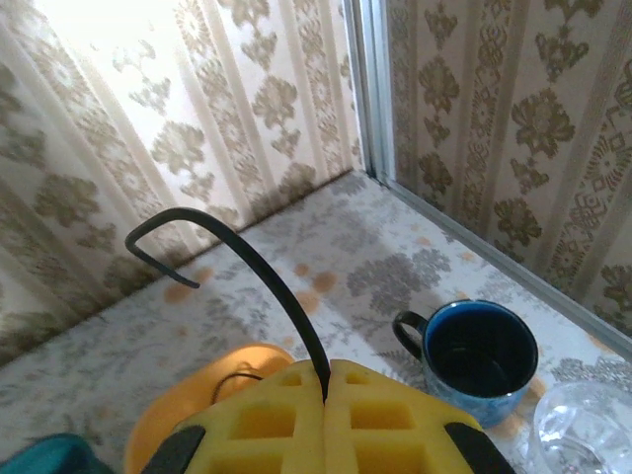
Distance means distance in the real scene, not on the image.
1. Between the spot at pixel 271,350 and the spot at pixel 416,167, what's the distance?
380 millimetres
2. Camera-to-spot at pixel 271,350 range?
367 millimetres
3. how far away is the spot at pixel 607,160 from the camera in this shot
345 millimetres
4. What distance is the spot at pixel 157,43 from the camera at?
409 millimetres
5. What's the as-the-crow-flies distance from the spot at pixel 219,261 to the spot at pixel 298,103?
250 millimetres
